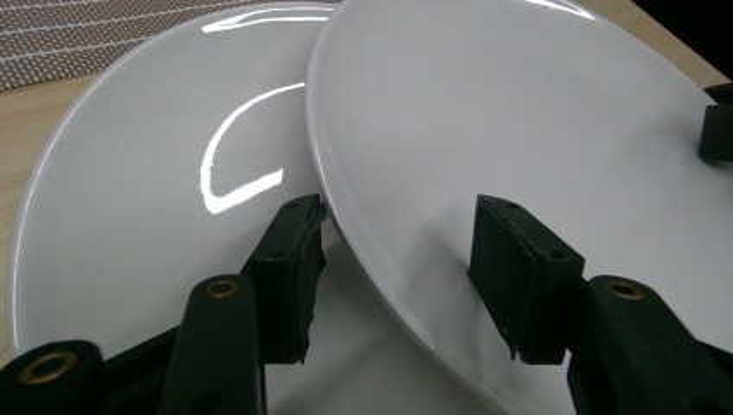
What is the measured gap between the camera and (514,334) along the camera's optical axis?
7.8cm

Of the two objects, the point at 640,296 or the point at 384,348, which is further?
the point at 384,348

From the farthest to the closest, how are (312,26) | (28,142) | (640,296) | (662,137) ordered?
1. (662,137)
2. (312,26)
3. (28,142)
4. (640,296)

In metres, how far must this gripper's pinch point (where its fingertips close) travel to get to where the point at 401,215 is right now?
0.006

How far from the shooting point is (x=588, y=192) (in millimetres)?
162

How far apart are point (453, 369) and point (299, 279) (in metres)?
0.040

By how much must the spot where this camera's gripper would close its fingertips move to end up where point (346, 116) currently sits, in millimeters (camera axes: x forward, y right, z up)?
(11, -16, 38)

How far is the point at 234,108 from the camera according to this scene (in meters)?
0.127

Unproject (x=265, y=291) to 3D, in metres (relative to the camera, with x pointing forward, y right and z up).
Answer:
(0.071, -0.019, -0.016)

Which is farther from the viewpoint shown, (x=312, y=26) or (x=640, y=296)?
(x=312, y=26)

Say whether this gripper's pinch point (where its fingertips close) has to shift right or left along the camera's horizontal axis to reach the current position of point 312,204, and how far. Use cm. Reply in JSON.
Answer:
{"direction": "left", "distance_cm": 2.3}

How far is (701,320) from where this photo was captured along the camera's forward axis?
0.423ft

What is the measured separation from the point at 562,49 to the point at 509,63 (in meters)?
0.033

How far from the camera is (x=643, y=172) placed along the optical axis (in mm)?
172

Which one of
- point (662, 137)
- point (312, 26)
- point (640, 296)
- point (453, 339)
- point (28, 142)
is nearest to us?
point (640, 296)

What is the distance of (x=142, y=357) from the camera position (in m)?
0.062

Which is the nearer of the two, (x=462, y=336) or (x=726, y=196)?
(x=462, y=336)

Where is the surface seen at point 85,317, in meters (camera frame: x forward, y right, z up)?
(0.078, -0.059, -0.023)

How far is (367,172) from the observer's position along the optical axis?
0.380 feet

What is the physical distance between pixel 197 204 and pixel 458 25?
0.462 feet

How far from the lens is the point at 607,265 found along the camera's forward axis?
0.136 m

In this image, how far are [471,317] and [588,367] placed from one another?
0.103ft

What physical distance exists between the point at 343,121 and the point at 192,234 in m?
0.058

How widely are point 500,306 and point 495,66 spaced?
5.05 inches

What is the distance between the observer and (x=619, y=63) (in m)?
0.185

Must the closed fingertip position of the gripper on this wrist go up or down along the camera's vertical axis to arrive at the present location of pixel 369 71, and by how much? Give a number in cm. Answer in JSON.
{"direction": "up", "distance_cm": 5.9}

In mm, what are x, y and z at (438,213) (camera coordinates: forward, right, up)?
(117, 22, -2)
